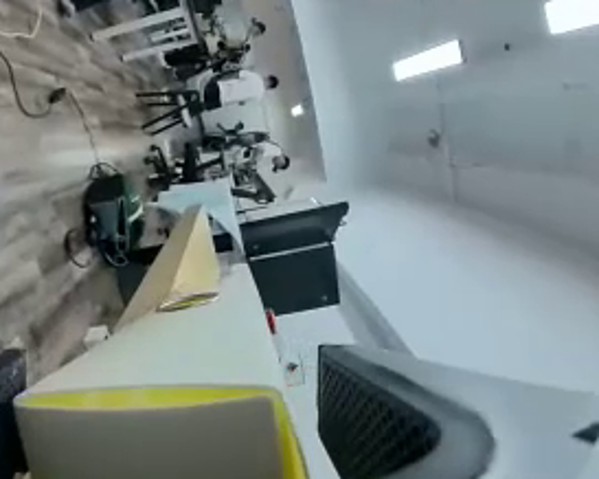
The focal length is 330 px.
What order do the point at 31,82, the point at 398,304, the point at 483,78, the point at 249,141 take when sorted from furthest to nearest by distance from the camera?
the point at 249,141
the point at 483,78
the point at 398,304
the point at 31,82

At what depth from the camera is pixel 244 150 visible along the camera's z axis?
13.575 feet

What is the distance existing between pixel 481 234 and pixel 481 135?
108.9cm

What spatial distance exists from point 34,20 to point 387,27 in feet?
15.284

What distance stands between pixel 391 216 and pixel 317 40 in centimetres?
276.3

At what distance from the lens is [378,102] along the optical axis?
4.924 m

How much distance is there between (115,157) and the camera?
1.957 metres

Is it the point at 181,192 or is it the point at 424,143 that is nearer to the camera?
the point at 181,192

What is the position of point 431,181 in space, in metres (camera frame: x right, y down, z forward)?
(1.630, -0.669, 4.202)

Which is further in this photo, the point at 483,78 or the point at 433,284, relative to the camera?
the point at 483,78

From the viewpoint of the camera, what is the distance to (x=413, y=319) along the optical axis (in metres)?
1.996

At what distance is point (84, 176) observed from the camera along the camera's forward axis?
1450 mm

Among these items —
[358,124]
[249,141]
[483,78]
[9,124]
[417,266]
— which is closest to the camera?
[9,124]

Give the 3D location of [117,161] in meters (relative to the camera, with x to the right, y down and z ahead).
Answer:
(-1.211, -0.520, 1.976)

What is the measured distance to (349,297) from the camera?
254.3cm

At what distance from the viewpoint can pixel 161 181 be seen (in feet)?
9.741

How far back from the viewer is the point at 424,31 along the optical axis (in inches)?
145.91

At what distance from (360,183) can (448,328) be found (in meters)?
3.638

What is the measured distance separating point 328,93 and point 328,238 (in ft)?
11.924

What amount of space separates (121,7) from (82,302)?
3.010 m

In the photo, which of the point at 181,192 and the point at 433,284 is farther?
the point at 433,284

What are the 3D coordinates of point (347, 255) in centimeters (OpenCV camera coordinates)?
(40.2, 13.8, 291.5)

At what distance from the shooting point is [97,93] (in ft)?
5.719
